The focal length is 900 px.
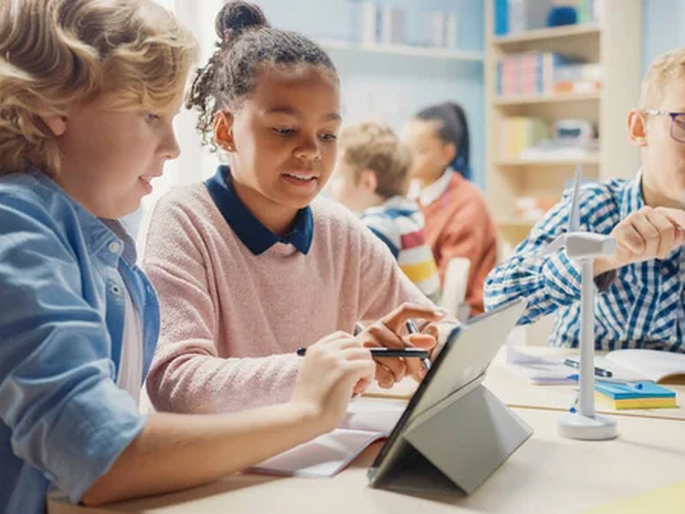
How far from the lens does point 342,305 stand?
1563 mm

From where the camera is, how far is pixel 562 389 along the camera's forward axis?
4.57 feet

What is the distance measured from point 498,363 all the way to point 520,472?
2.05 ft

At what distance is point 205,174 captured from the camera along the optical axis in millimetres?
4237

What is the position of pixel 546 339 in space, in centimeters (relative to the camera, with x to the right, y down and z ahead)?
(49, 20, 216)

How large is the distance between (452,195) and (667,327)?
2.67 m

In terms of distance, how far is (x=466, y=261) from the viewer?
11.1ft

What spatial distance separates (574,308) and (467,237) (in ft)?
7.77

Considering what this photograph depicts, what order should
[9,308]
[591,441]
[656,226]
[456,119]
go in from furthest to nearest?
[456,119]
[656,226]
[591,441]
[9,308]

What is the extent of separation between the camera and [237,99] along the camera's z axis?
1.42 metres

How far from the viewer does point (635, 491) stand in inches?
35.7

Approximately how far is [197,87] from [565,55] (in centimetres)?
426

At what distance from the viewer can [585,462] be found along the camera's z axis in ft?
3.30

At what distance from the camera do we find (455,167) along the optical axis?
5.02 metres

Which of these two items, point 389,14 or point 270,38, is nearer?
point 270,38

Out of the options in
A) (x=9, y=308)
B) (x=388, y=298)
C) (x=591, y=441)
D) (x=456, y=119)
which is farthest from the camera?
(x=456, y=119)

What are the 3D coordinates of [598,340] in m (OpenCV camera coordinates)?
(0.51, 0.17, 1.77)

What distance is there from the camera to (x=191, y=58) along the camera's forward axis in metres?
1.12

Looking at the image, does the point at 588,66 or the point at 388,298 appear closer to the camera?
the point at 388,298

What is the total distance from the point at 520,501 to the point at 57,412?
0.45 m

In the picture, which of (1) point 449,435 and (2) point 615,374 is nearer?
(1) point 449,435

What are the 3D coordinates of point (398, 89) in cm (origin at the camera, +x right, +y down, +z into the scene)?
(34, -102, 548)

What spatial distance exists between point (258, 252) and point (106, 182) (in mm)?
395
